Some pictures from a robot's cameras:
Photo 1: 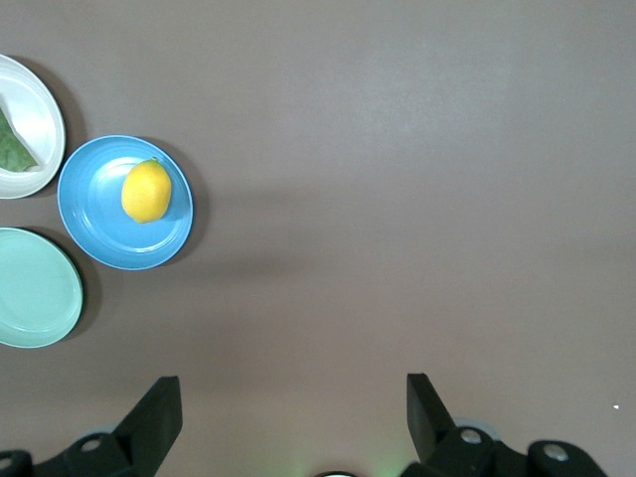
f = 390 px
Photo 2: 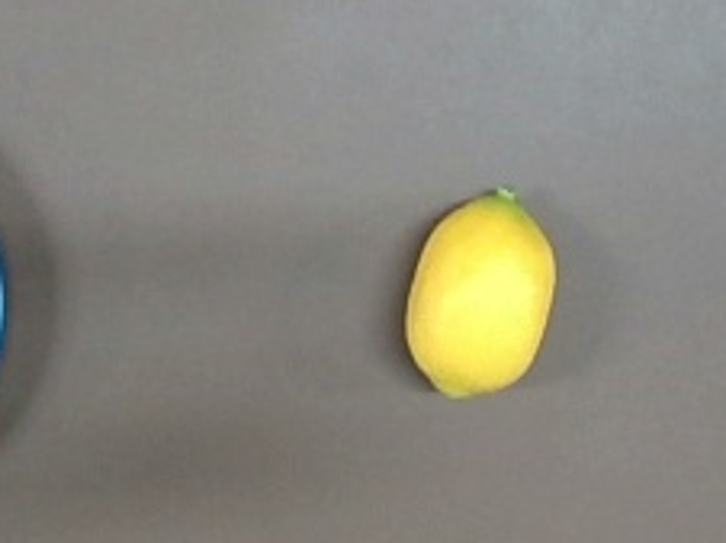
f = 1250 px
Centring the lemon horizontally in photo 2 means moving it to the left.
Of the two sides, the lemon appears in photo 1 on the left.
